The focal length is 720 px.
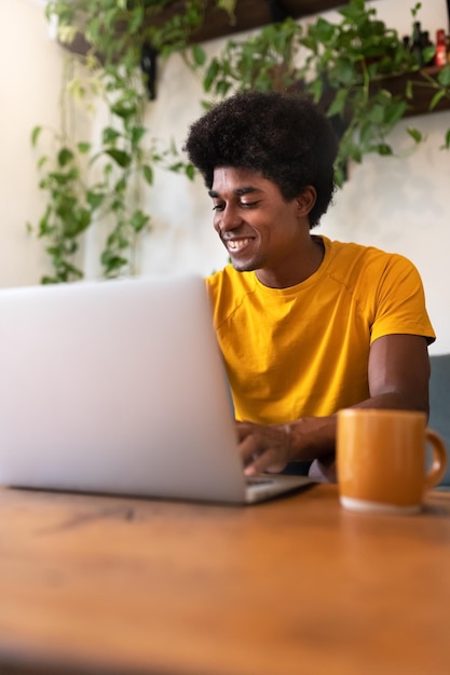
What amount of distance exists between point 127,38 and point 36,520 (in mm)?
2529

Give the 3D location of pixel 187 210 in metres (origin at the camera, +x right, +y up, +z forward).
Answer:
(-0.15, 0.49, 2.78)

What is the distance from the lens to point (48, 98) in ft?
9.44

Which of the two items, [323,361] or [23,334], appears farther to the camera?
[323,361]

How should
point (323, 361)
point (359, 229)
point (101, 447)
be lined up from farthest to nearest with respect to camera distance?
point (359, 229) → point (323, 361) → point (101, 447)

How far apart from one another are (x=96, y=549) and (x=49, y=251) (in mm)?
2399

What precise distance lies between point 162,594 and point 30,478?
0.47 m

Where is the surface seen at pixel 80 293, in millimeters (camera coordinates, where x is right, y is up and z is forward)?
(-143, 44, 707)

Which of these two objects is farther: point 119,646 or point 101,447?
point 101,447

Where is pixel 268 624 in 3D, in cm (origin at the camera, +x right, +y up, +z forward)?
(2, -14, 35)

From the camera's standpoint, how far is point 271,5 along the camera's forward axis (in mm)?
2499

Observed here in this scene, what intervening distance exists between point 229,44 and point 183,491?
7.19ft

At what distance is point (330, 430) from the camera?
96 centimetres

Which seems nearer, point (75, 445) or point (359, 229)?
point (75, 445)

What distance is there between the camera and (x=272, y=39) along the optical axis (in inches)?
95.2

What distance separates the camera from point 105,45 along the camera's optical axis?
8.99 feet

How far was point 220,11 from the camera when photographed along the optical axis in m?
2.60

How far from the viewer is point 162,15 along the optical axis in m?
2.68

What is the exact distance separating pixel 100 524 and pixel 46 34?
8.90 ft

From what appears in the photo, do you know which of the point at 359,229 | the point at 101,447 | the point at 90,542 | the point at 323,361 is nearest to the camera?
the point at 90,542

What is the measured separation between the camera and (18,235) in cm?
272

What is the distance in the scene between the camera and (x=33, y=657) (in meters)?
0.30

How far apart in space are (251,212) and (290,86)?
1.08 m
